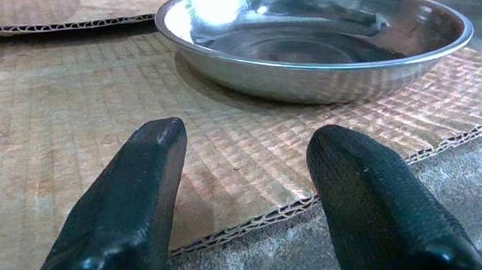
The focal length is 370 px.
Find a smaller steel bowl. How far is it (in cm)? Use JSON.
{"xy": [290, 41], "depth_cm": 25.1}
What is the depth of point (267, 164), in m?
0.132
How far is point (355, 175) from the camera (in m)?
0.072
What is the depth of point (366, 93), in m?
0.166
